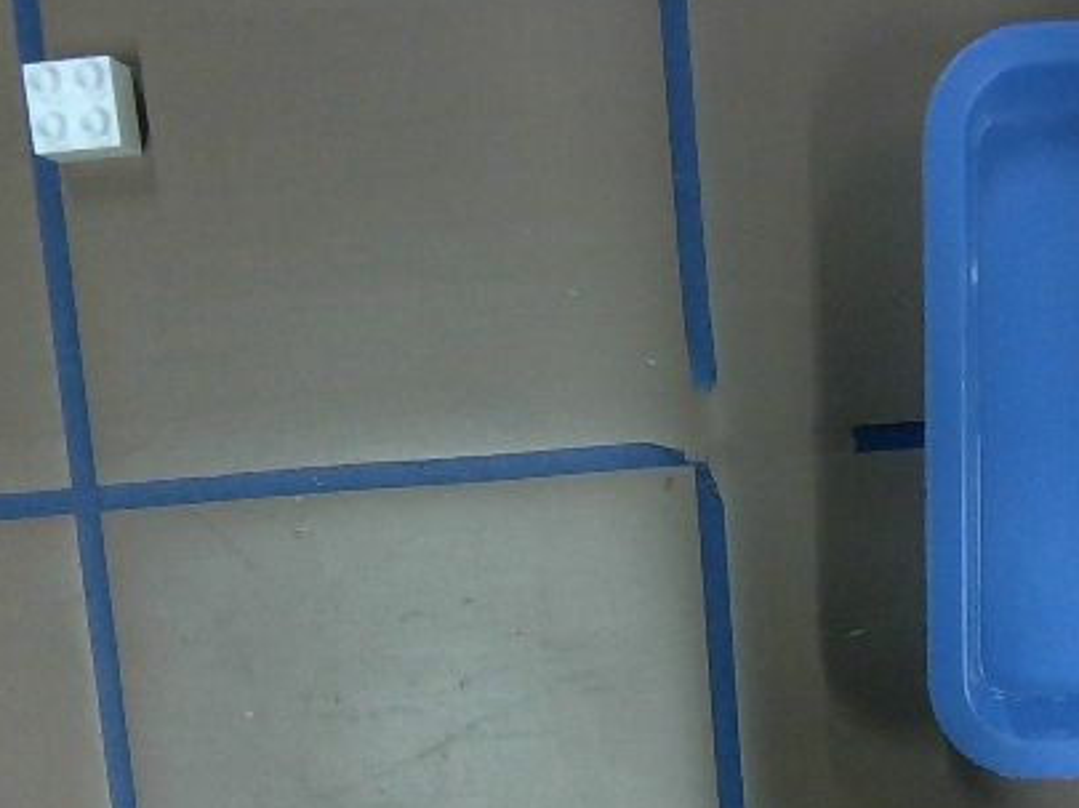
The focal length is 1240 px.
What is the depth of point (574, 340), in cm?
46.8
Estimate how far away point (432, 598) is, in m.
0.479
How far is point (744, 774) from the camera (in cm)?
48.4
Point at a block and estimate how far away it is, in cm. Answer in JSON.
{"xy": [81, 100], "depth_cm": 44.3}
